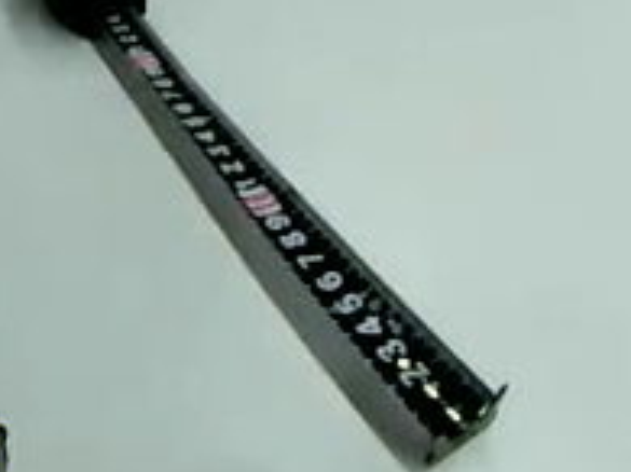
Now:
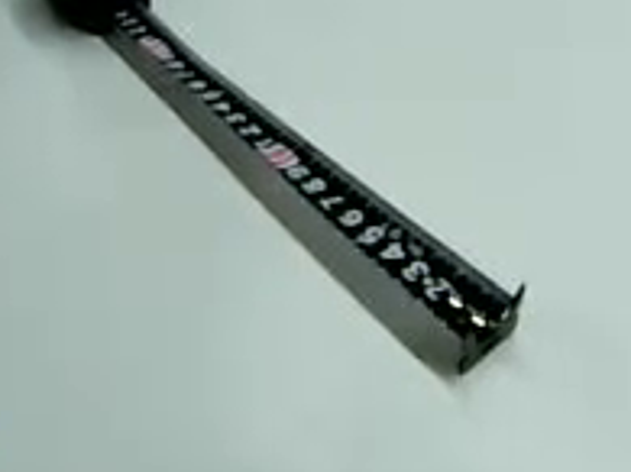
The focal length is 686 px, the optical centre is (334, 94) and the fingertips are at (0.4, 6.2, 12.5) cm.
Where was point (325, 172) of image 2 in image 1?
[306, 225]
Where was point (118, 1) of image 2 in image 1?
[110, 5]
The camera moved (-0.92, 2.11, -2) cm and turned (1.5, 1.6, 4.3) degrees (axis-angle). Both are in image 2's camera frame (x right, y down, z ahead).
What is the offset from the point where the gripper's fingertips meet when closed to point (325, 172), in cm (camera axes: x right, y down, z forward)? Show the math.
In image 1: (306, 225)
Lens distortion: small
With the camera's turn undone = (306, 225) rotated by (-1.5, -1.6, -4.3) degrees = (297, 246)
Shift in y = 246 − 172 = 74 px
Pixels from centre = 246 − 94 = 152 px
Depth = (focal length × move down − pixels from centre × move ahead) ÷ shift = (686 × 2.11 − 152 × (-2)) ÷ 74 = (1447.46 − (-304)) ÷ 74 = 1751.46 ÷ 74 = 23.7 cm
Right of the camera = (x − centre x) × depth ÷ focal length = (325 − 334) × 23.7 ÷ 686 = -0.3 cm
Down from the camera = (y − centre y) × depth ÷ focal length = (172 − 94) × 23.7 ÷ 686 = 2.7 cm
From the fingertips = (right, down, depth) − fingertips = (-0.3, 2.7, 23.7) − (0.4, 6.2, 12.5) = (-0.7, -3.5, 11.2) cm
Would the fingertips close on that exact spot? no
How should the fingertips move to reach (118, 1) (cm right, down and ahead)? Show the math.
In image 1: (110, 5)
Lens distortion: small
With the camera's turn undone = (110, 5) rotated by (-1.5, -1.6, -4.3) degrees = (84, 40)
Shift in y = 40 − 1 = 39 px
Pixels from centre = 40 − 94 = -54 px
Depth = (focal length × move down − pixels from centre × move ahead) ÷ shift = (686 × 2.11 − (-54) × (-2)) ÷ 39 = (1447.46 − 108) ÷ 39 = 1339.46 ÷ 39 = 34.3 cm
Right of the camera ≈ -11.3 cm
Down from the camera ≈ -4.9 cm
From the fingertips = (right, down, depth) − fingertips = (-11.3, -4.9, 34.3) − (0.4, 6.2, 12.5) = (-11.7, -11.1, 21.8) cm
Would the fingertips close on that exact spot? no
